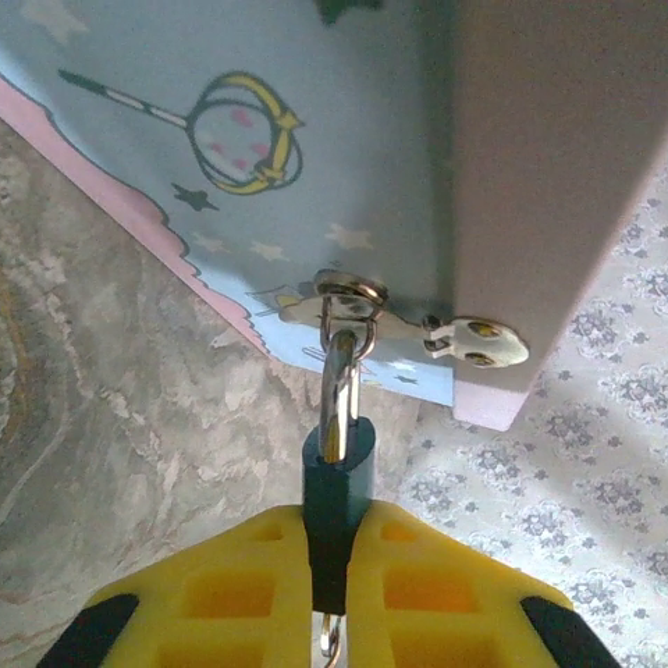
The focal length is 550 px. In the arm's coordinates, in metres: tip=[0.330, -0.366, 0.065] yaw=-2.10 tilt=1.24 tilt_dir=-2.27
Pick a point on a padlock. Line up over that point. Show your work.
Padlock: at (336, 489)
Going straight down, the gripper lands at: (101, 468)
Error right in the picture ~ -0.003 m
Error up in the picture ~ 0.018 m (measured in the arm's xy plane; from this camera angle, the point appears below the landing spot)
Picture right, in the arm's axes = (cos(yaw), sin(yaw)) = (cos(-2.10), sin(-2.10)) = (-0.505, -0.863)
Picture up, in the arm's axes = (-sin(yaw), cos(yaw)) = (0.863, -0.505)
Move = error right * picture right + error up * picture up = -0.003 * (-0.505, -0.863) + 0.018 * (0.863, -0.505) = (0.017, -0.007) m
Target = tip + move = (0.330, -0.366) + (0.017, -0.007) = (0.347, -0.373) m
Distance to move = sqrt(0.017**2 + (-0.007)**2) = 0.018 m
Lined up already (within 0.02 m)? 0.018 < 0.02, so yes
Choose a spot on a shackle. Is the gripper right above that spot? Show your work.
Shackle: at (341, 383)
Going straight down, the gripper lands at: (101, 468)
Error right in the picture ~ 0.007 m
Error up in the picture ~ 0.030 m
Picture right, in the arm's axes = (cos(yaw), sin(yaw)) = (cos(-2.10), sin(-2.10)) = (-0.505, -0.863)
Picture up, in the arm's axes = (-sin(yaw), cos(yaw)) = (0.863, -0.505)
Move = error right * picture right + error up * picture up = 0.007 * (-0.505, -0.863) + 0.030 * (0.863, -0.505) = (0.022, -0.021) m
Target = tip + move = (0.330, -0.366) + (0.022, -0.021) = (0.352, -0.387) m
Distance to move = sqrt(0.022**2 + (-0.021)**2) = 0.030 m
Lined up (within 0.02 m)? 0.030 >= 0.02, so no
